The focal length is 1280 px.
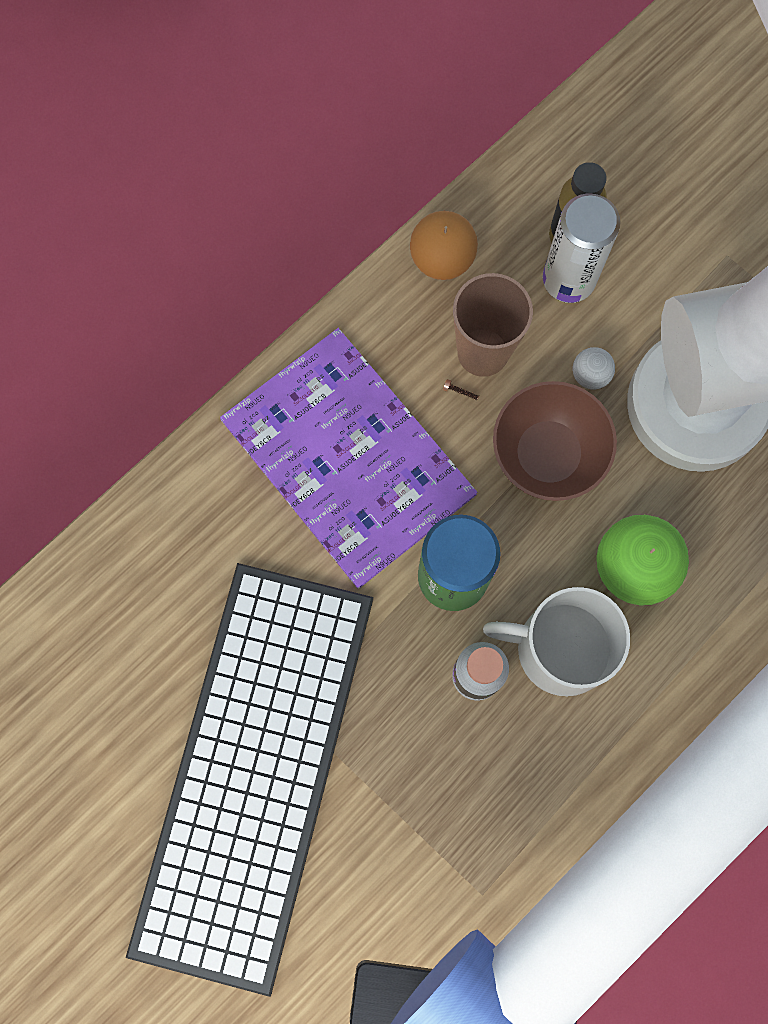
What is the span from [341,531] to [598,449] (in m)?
0.252

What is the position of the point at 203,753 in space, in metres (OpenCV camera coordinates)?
(-0.161, 0.215, 1.143)

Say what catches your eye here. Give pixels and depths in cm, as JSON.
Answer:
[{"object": "ball", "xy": [593, 368], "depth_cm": 119.9}, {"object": "keyboard", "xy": [251, 781], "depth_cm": 114.0}]

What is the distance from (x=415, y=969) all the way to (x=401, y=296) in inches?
25.43

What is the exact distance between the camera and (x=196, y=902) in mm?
1118

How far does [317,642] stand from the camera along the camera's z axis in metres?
1.165

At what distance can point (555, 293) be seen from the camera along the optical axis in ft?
4.072

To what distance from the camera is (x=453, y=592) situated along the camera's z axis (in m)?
1.079

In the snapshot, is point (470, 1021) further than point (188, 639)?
No

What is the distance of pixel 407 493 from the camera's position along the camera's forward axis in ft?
3.944

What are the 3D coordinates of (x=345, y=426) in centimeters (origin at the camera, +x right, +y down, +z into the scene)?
(-3.6, -8.1, 121.6)

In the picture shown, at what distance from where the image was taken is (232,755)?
114.2 centimetres

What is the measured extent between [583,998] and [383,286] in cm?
74.5

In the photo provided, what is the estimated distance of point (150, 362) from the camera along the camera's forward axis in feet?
6.991

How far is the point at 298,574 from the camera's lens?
3.922 feet

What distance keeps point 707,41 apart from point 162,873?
38.44 inches

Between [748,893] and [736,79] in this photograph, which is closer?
[736,79]

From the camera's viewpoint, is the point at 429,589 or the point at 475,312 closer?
the point at 429,589
